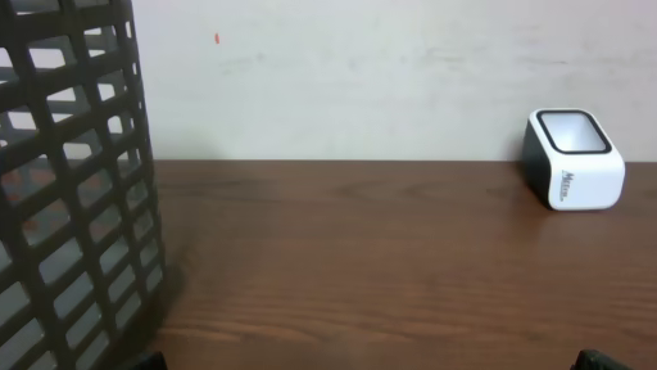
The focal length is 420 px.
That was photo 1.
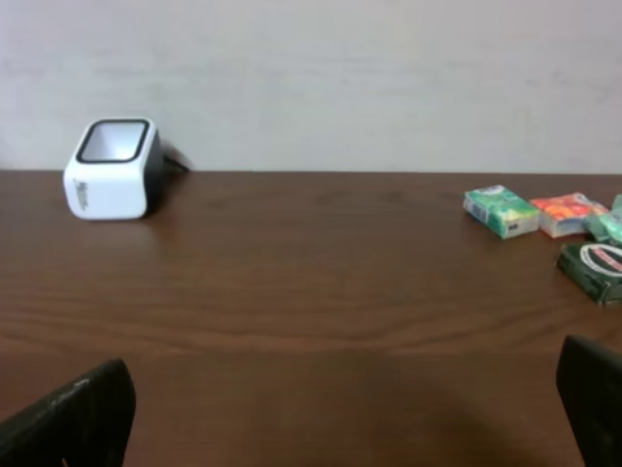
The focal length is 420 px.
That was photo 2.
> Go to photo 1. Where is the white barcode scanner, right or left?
Right.
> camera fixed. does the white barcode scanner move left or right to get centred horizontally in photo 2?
Right.
